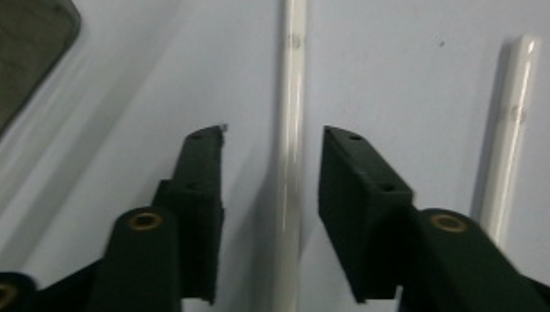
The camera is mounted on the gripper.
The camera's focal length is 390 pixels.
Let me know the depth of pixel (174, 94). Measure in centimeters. 13.0 centimeters
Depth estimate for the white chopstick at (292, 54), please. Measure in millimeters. 137 millimeters
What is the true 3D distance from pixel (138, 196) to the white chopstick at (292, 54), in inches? 2.8 inches
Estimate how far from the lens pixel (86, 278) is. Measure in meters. 0.062 meters
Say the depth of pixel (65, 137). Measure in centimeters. 12.3 centimeters
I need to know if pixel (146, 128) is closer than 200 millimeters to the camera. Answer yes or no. Yes
